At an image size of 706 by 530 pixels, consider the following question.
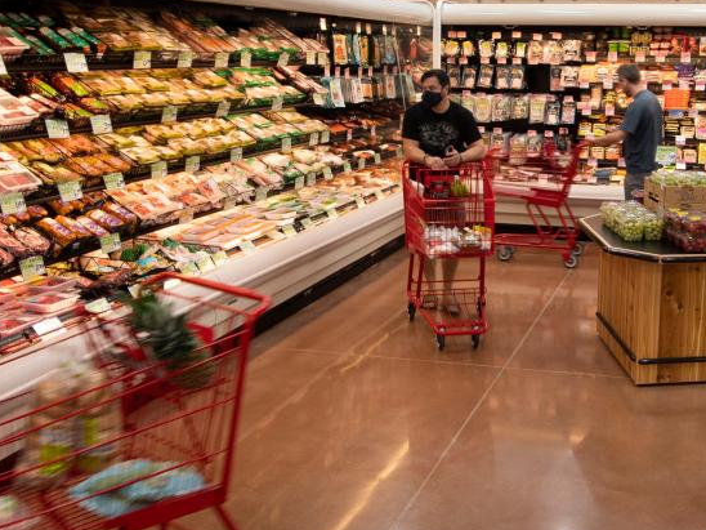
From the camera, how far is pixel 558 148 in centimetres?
997

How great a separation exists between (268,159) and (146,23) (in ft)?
4.66

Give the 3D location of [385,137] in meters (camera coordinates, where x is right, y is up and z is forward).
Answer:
(0.38, 1.32, 9.77)

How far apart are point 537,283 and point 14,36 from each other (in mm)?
4442

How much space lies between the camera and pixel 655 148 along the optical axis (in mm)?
7606

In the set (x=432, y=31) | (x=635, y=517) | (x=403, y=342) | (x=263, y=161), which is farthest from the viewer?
(x=432, y=31)

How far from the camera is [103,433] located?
2699 mm

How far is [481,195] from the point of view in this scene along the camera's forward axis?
624 centimetres

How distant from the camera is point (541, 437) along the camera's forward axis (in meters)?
4.55

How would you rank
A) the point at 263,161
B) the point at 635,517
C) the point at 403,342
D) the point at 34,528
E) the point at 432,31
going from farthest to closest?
the point at 432,31
the point at 263,161
the point at 403,342
the point at 635,517
the point at 34,528

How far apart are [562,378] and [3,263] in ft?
10.2

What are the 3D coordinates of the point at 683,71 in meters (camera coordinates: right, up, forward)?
(3.63, 2.12, 9.83)

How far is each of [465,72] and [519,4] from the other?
103cm

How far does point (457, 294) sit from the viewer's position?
24.1 ft

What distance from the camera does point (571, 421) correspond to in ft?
15.6

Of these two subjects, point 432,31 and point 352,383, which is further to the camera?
point 432,31

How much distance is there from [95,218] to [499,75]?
5.76 metres

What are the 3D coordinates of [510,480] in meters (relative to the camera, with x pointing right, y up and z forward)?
(0.73, -0.99, 4.08)

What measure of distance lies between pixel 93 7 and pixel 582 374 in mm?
3969

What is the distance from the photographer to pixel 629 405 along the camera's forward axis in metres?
4.92

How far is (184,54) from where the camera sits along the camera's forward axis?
6513mm

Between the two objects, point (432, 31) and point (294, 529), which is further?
point (432, 31)

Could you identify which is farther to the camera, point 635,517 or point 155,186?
point 155,186
